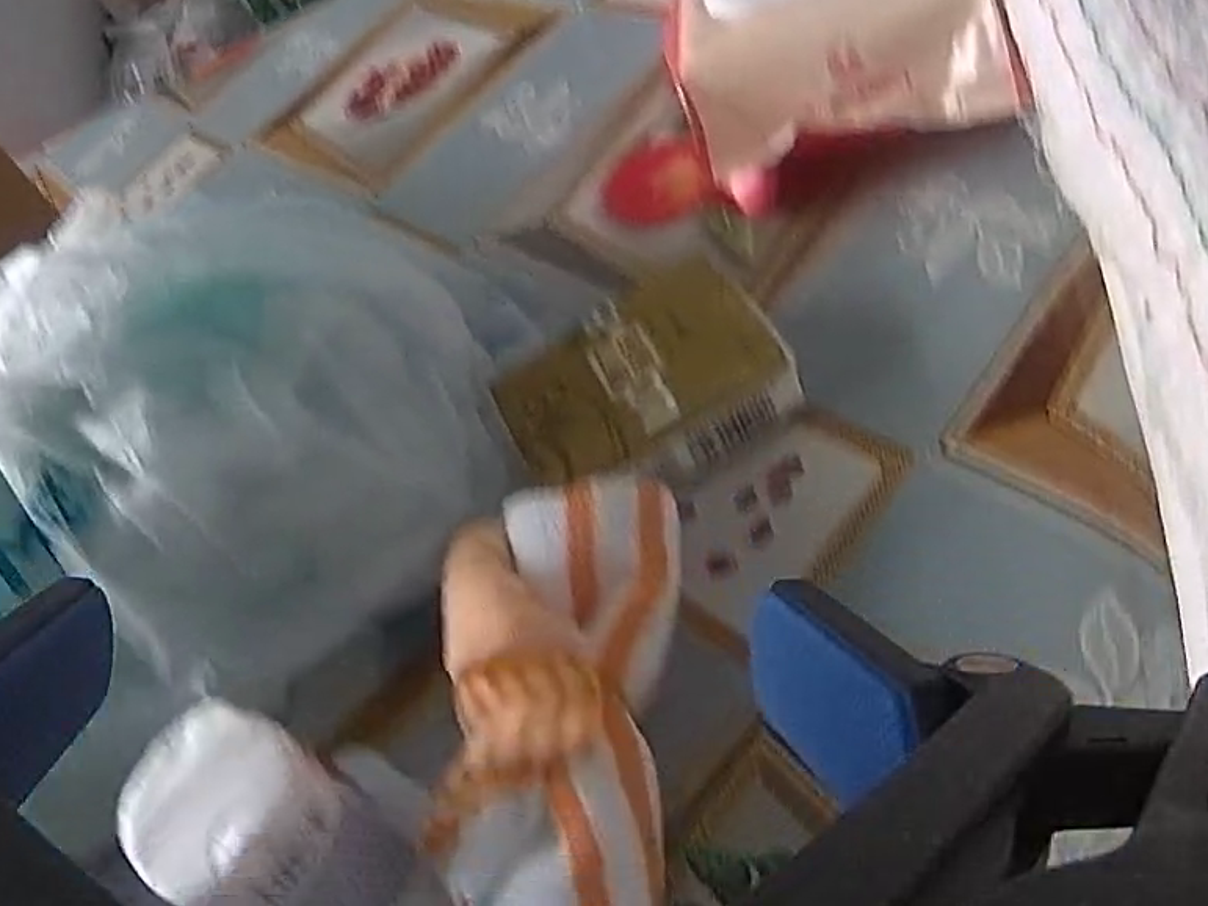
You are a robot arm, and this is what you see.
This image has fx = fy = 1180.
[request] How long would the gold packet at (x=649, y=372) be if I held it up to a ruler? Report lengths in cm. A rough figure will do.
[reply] 8 cm
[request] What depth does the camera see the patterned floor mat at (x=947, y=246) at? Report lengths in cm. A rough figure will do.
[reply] 32 cm
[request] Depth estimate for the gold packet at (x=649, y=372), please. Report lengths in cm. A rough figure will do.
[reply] 32 cm
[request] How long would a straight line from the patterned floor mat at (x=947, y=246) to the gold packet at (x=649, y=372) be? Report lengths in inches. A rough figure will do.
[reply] 4 in
